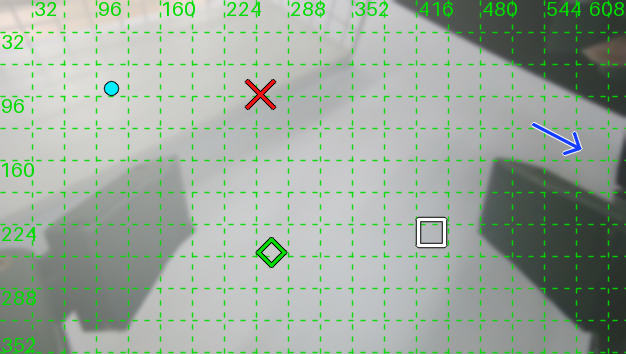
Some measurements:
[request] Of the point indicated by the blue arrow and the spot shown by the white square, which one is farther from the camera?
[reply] The point indicated by the blue arrow
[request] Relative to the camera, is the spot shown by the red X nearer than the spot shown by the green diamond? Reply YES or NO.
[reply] NO
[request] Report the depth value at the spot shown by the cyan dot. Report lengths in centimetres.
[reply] 25.6 centimeters
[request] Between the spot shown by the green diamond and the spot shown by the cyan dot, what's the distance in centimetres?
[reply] 18.6 centimeters
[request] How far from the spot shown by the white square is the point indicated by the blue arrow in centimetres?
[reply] 25.8 centimeters
